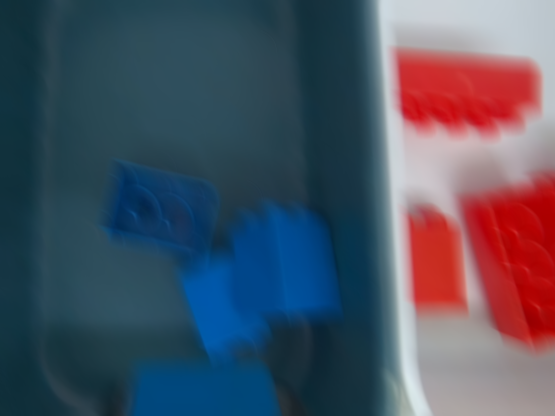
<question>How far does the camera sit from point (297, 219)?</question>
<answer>~0.177 metres.</answer>
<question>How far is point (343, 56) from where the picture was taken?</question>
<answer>~0.169 metres.</answer>
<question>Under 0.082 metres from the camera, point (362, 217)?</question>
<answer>No.</answer>
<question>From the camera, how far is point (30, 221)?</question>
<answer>~0.181 metres.</answer>
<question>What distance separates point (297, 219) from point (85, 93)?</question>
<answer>~0.125 metres.</answer>
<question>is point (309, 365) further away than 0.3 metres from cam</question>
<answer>No.</answer>
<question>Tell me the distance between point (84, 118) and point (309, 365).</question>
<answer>~0.162 metres.</answer>
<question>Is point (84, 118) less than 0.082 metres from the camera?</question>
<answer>No.</answer>
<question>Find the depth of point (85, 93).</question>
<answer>~0.193 metres.</answer>
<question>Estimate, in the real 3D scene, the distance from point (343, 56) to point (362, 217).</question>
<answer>~0.062 metres.</answer>
